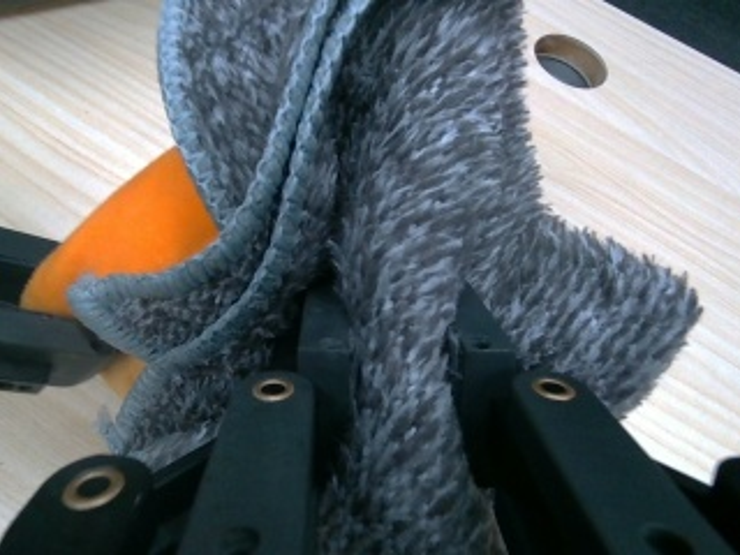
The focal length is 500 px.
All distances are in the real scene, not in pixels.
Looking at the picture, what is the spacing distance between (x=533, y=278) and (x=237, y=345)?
0.06 meters

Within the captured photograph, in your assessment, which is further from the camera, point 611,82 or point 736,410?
point 611,82

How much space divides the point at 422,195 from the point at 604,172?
9.60 inches

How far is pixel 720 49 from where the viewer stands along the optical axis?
5.426ft

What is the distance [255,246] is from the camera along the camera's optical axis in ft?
0.28

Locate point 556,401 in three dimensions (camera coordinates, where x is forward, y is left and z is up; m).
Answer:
(0.069, -0.025, -0.017)

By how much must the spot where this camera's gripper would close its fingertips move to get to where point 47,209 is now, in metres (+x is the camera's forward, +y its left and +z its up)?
(0.087, 0.136, 0.035)

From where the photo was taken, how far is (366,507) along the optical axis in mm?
73

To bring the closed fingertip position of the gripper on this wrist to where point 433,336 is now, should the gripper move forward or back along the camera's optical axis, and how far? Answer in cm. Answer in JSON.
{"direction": "back", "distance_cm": 3.5}

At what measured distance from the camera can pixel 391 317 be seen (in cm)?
7.9

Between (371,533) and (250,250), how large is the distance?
0.156 feet

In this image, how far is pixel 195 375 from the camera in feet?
0.29

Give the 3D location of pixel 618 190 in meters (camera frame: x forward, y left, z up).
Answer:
(0.285, -0.136, 0.048)

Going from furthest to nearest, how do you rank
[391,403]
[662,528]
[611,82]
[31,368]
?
1. [611,82]
2. [31,368]
3. [391,403]
4. [662,528]

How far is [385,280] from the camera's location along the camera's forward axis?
8.0cm

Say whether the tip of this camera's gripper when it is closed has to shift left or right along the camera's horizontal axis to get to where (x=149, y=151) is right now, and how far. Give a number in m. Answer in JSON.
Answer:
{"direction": "left", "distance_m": 0.103}

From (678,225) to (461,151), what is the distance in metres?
0.25

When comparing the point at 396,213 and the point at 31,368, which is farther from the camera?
the point at 31,368

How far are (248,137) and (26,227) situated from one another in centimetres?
16.1

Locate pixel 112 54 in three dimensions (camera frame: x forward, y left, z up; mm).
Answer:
(245, 130, 113)

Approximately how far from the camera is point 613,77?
0.33m

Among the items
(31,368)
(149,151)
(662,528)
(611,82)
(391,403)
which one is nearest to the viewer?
(662,528)

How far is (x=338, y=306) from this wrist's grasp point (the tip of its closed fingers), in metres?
0.03

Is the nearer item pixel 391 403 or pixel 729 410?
pixel 391 403

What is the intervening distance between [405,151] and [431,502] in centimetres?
5.4

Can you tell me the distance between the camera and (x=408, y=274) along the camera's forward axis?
80 millimetres

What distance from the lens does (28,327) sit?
105 mm
